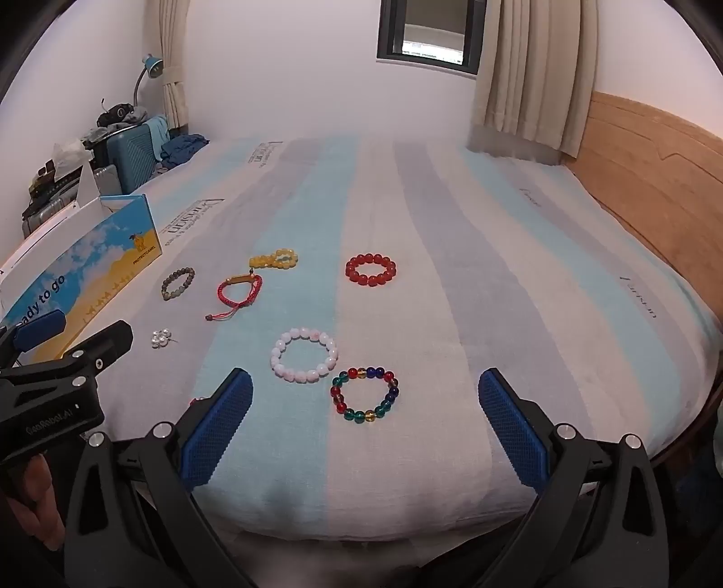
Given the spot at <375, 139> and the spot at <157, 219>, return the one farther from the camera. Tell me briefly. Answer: The spot at <375, 139> is further.
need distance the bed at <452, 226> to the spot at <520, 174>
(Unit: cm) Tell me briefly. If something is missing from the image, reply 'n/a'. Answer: Close to 75.3 centimetres.
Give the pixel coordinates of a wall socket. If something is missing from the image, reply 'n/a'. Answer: n/a
